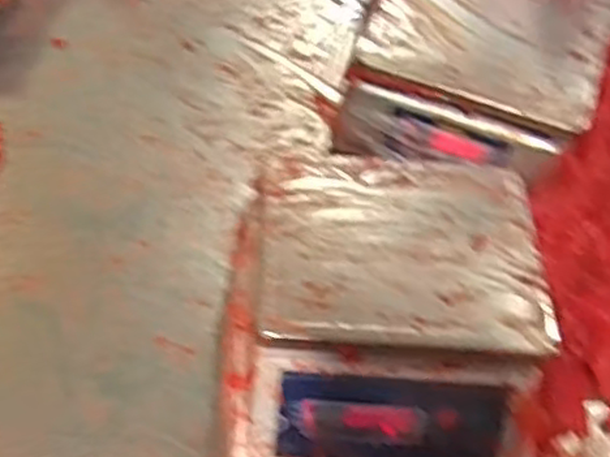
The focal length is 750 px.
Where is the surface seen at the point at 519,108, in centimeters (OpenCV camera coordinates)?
(19.6, -11.0, 72.7)

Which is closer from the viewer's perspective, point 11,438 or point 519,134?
point 11,438

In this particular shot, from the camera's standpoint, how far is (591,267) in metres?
0.683

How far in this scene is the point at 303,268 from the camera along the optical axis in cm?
54.1

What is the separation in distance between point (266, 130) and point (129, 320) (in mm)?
274

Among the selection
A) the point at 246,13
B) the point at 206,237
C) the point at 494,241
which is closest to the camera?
the point at 494,241

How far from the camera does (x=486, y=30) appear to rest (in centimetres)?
76.5

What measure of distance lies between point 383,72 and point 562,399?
0.342 m

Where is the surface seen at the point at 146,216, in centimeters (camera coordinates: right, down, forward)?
(-16.1, -1.2, 74.5)

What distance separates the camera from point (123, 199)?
754 mm

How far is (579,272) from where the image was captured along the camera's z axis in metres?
0.681

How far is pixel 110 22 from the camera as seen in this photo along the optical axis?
35.50 inches

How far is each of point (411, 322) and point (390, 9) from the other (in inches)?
15.34

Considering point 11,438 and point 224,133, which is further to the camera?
point 224,133

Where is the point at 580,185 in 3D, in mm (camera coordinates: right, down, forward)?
(247, -38, 716)

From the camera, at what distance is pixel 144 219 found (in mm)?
743

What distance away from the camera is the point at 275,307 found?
20.46 inches

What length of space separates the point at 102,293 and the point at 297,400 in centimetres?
24.3

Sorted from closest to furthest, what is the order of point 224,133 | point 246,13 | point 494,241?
1. point 494,241
2. point 224,133
3. point 246,13

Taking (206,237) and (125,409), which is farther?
(206,237)

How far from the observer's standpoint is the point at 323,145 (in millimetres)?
816

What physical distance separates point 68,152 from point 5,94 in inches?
4.88

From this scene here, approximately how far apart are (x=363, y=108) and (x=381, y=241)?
247 mm
